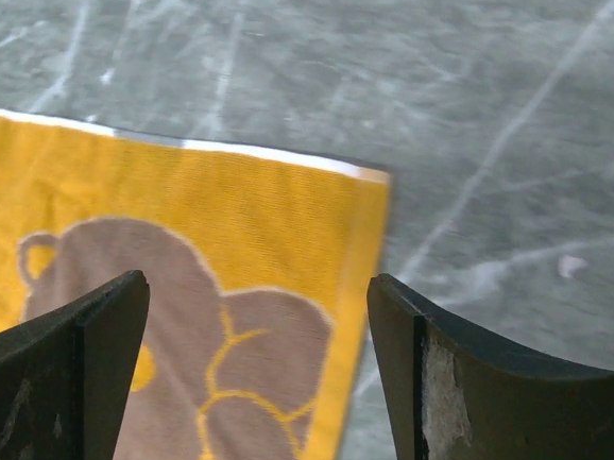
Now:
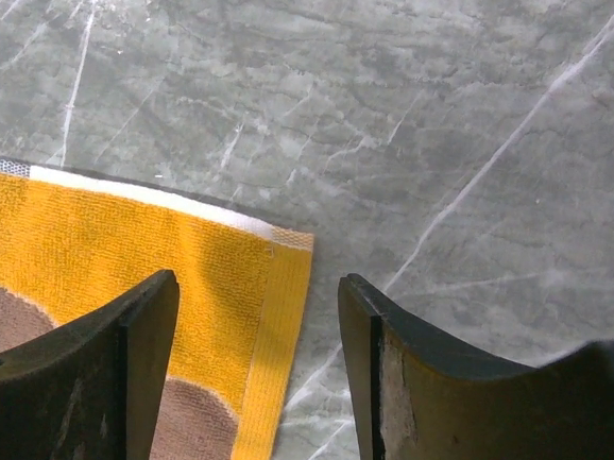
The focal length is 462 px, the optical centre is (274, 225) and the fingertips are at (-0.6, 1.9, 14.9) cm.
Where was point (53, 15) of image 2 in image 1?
[213, 16]
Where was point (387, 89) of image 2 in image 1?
[461, 36]
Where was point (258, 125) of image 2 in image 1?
[361, 74]
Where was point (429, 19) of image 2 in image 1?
out of view
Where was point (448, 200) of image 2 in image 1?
[516, 114]
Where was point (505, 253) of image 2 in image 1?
[569, 153]
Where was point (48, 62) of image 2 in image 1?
[209, 48]
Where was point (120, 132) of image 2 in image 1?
[259, 90]
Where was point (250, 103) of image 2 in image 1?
[354, 59]
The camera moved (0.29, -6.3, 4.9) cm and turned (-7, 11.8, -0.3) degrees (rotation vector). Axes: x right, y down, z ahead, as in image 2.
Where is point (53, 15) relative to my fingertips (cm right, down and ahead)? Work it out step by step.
In image 1: (213, 16)
Lens distortion: small
Without the rotation = (213, 16) rotated by (7, -11.8, 0.3) degrees = (105, -71)
Parallax in y = -71 - 15 = -86 px
Pixels from centre = -71 - 225 = -296 px
Depth = (focal length · move down - pixels from centre · move ahead) / parallax = (462 · (-6.3) - (-296) · 4.9) / (-86) = (-2910.6 - (-1450.4)) / (-86) = -1460.2 / (-86) = 17.0 cm
Right of the camera = (x - centre x) · depth / focal length = (53 - 274) · 17.0 / 462 = -8.1 cm
Down from the camera = (y - centre y) · depth / focal length = (15 - 225) · 17.0 / 462 = -7.7 cm
Offset = (right, down, depth) - fingertips = (-8.1, -7.7, 17.0) - (-0.6, 1.9, 14.9) = (-7.5, -9.6, 2.1) cm
Between the fingers? no
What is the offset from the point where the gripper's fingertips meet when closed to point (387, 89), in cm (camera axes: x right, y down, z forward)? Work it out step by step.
In image 1: (461, 36)
Lens distortion: small
Without the rotation = (461, 36) rotated by (7, -11.8, 0.3) degrees = (366, -19)
Parallax in y = -19 - 89 = -108 px
Pixels from centre = -19 - 225 = -244 px
Depth = (focal length · move down - pixels from centre · move ahead) / parallax = (462 · (-6.3) - (-244) · 4.9) / (-108) = (-2910.6 - (-1195.6)) / (-108) = -1715 / (-108) = 15.9 cm
Right of the camera = (x - centre x) · depth / focal length = (387 - 274) · 15.9 / 462 = 3.9 cm
Down from the camera = (y - centre y) · depth / focal length = (89 - 225) · 15.9 / 462 = -4.7 cm
Offset = (right, down, depth) - fingertips = (3.9, -4.7, 15.9) - (-0.6, 1.9, 14.9) = (4.5, -6.6, 1.0) cm
Between the fingers? no
